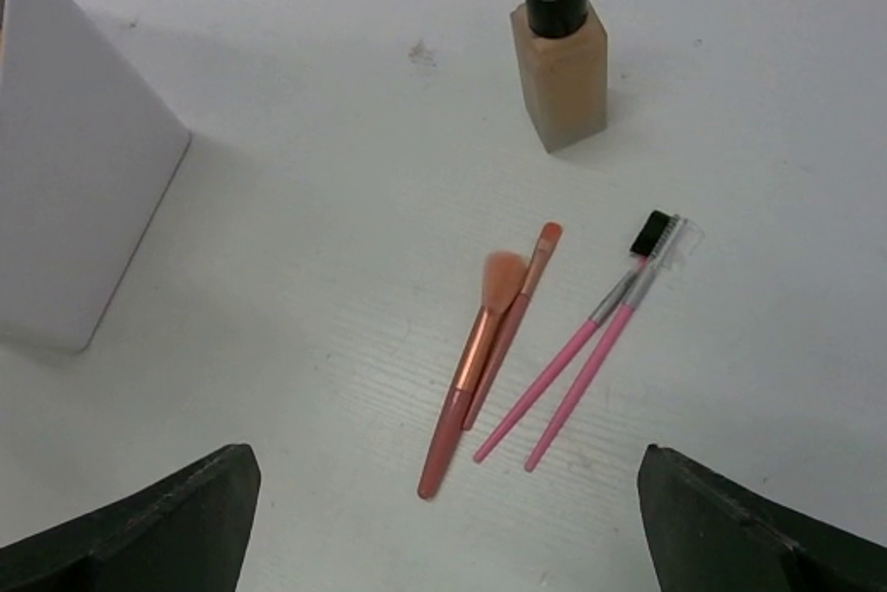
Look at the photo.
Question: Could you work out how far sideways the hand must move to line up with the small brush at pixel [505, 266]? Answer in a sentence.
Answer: The lateral offset of the small brush at pixel [505, 266] from the gripper fingertips is 27 millimetres to the right.

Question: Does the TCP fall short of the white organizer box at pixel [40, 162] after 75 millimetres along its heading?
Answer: yep

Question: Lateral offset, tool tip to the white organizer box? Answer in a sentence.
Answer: The horizontal offset in the image from the tool tip to the white organizer box is 178 millimetres to the left.

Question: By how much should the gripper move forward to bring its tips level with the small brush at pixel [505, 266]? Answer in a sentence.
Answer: Measured along the approach axis, the fingertips are short of the small brush at pixel [505, 266] by 152 millimetres.

